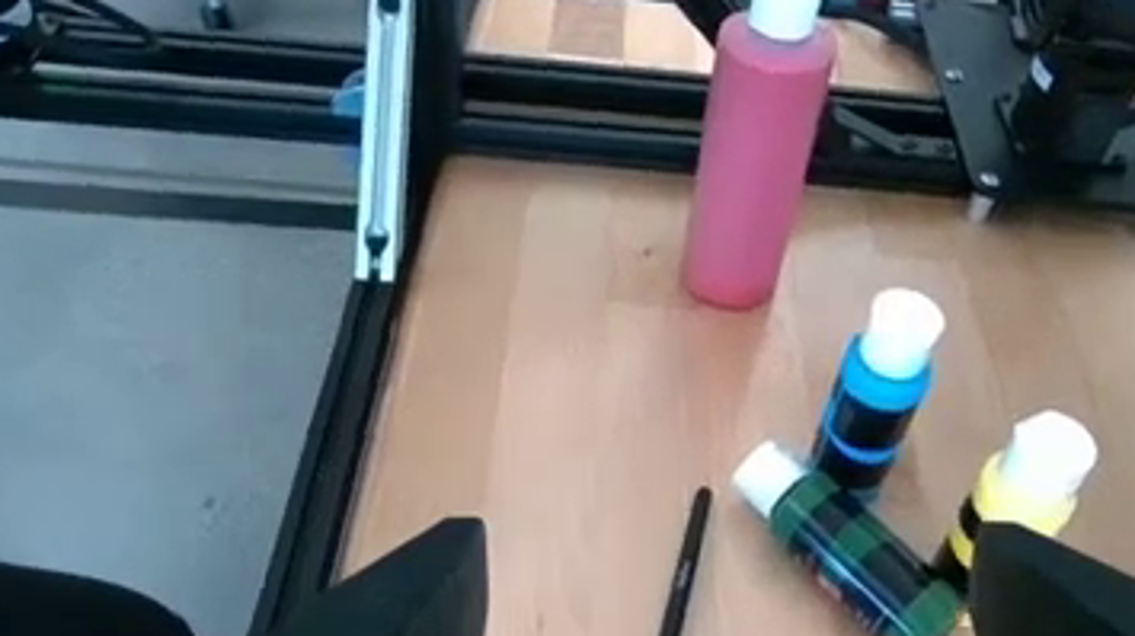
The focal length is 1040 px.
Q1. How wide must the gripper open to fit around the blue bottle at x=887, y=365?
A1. ~3.0 centimetres.

